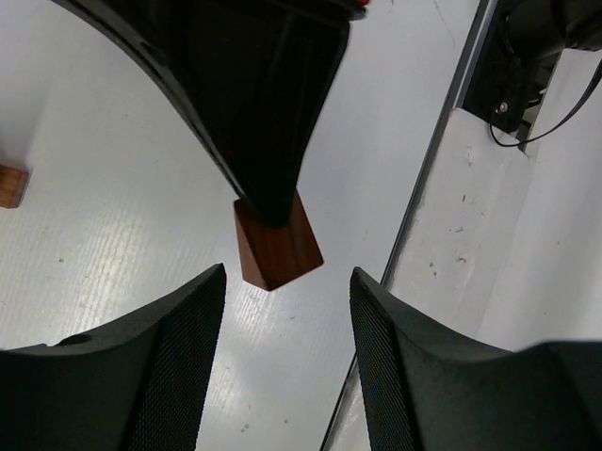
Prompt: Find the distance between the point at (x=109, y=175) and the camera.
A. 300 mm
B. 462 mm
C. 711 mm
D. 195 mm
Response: A

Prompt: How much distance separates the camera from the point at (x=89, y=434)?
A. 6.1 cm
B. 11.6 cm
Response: A

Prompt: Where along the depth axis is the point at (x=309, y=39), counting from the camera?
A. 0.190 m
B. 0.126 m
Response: B

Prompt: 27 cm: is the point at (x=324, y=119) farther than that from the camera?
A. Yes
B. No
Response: A

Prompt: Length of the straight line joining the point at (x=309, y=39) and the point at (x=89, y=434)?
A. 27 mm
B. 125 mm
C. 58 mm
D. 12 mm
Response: B

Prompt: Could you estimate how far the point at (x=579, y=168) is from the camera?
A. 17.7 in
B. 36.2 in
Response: A

